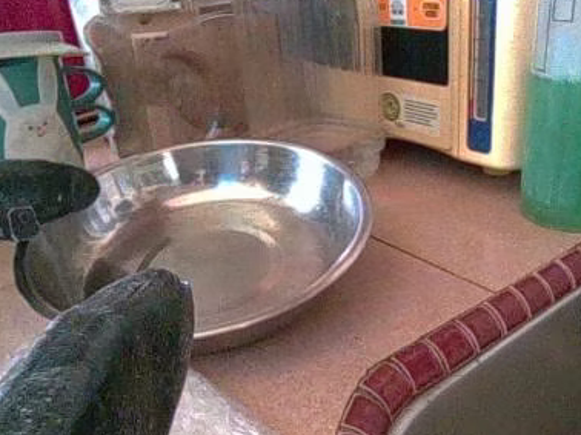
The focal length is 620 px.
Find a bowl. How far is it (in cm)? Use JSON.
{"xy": [220, 219], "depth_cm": 36.9}
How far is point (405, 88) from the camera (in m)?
0.41
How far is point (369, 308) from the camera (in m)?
0.29
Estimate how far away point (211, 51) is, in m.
0.41
